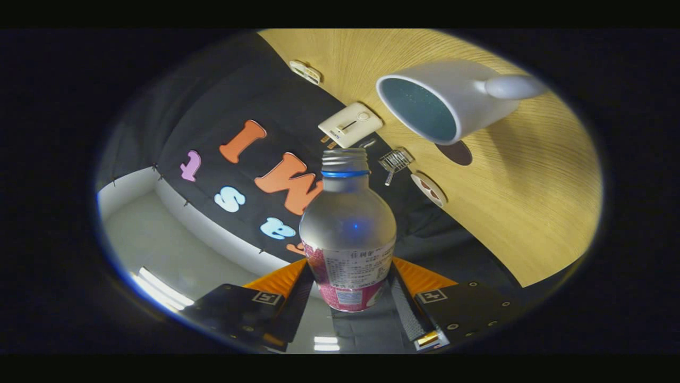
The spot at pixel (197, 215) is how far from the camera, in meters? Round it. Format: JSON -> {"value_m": 1.14}
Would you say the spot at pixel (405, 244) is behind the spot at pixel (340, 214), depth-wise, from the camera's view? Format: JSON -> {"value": true}
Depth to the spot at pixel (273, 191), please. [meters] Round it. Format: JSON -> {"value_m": 0.98}
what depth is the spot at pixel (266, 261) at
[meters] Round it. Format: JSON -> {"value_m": 1.53}
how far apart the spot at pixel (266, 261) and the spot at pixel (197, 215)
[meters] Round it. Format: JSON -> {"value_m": 0.87}
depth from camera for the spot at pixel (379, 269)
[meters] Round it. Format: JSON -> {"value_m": 0.11}
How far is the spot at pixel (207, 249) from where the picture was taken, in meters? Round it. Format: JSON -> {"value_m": 1.36}
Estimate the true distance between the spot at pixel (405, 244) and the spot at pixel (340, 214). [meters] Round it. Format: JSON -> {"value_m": 1.39}
